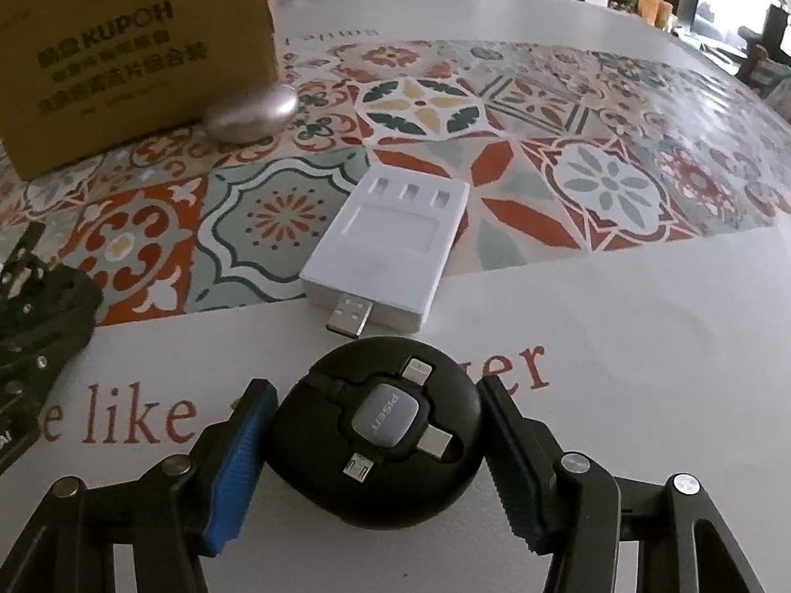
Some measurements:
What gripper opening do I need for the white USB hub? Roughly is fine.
about 5 cm
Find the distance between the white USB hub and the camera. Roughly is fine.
about 15 cm
